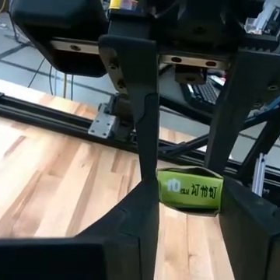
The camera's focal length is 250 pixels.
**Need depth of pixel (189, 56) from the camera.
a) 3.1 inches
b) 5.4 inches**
b

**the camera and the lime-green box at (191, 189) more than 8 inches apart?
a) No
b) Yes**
a

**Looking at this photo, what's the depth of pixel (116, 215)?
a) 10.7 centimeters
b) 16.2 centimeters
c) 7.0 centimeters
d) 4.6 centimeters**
c

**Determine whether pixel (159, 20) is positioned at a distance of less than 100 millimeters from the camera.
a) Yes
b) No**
b

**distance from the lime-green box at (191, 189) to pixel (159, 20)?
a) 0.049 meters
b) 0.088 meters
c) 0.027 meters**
b

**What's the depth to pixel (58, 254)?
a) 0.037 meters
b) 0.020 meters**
a

